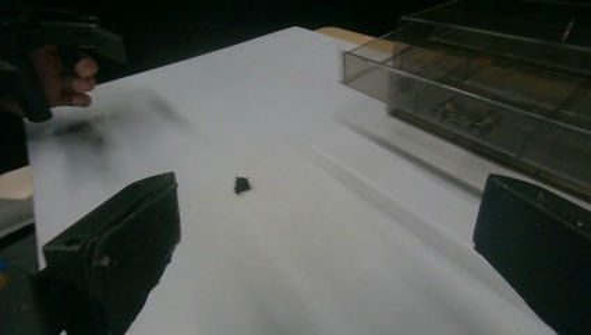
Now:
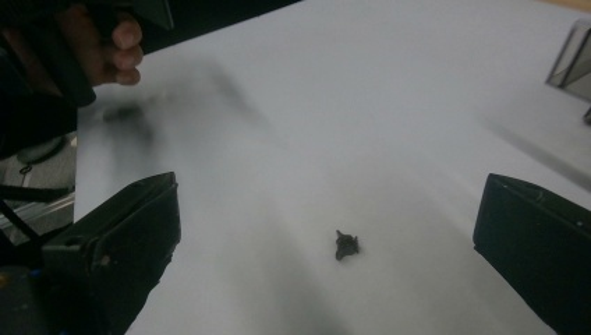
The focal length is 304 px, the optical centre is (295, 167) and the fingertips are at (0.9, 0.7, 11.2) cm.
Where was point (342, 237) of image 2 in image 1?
[238, 179]
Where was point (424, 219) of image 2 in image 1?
[292, 169]
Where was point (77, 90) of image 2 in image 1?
[38, 109]
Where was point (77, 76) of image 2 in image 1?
[40, 97]
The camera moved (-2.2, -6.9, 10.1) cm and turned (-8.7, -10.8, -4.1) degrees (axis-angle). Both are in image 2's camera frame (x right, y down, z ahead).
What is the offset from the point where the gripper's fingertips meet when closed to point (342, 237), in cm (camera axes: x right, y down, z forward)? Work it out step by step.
Match in image 1: (238, 179)
Lens distortion: small
With the camera's turn undone = (238, 179) rotated by (8.7, 10.8, 4.1) degrees = (297, 131)
Shift in y = 131 - 237 = -106 px
Pixels from centre = 131 - 167 = -36 px
Depth = (focal length * move down - pixels from centre * move ahead) / shift = (304 * (-6.9) - (-36) * 10.1) / (-106) = (-2097.6 - (-363.6)) / (-106) = -1734 / (-106) = 16.4 cm
Right of the camera = (x - centre x) * depth / focal length = (342 - 295) * 16.4 / 304 = 2.5 cm
Down from the camera = (y - centre y) * depth / focal length = (237 - 167) * 16.4 / 304 = 3.8 cm
From the fingertips = (right, down, depth) - fingertips = (2.5, 3.8, 16.4) - (0.9, 0.7, 11.2) = (1.6, 3.1, 5.2) cm
Between the fingers? no
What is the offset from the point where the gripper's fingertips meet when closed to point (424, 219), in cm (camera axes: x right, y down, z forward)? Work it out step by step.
Match in image 1: (292, 169)
Lens distortion: small
With the camera's turn undone = (292, 169) rotated by (8.7, 10.8, 4.1) degrees = (352, 124)
Shift in y = 124 - 219 = -95 px
Pixels from centre = 124 - 167 = -43 px
Depth = (focal length * move down - pixels from centre * move ahead) / shift = (304 * (-6.9) - (-43) * 10.1) / (-95) = (-2097.6 - (-434.3)) / (-95) = -1663.3 / (-95) = 17.5 cm
Right of the camera = (x - centre x) * depth / focal length = (424 - 295) * 17.5 / 304 = 7.4 cm
Down from the camera = (y - centre y) * depth / focal length = (219 - 167) * 17.5 / 304 = 3.0 cm
From the fingertips = (right, down, depth) - fingertips = (7.4, 3.0, 17.5) - (0.9, 0.7, 11.2) = (6.5, 2.3, 6.3) cm
Between the fingers? no
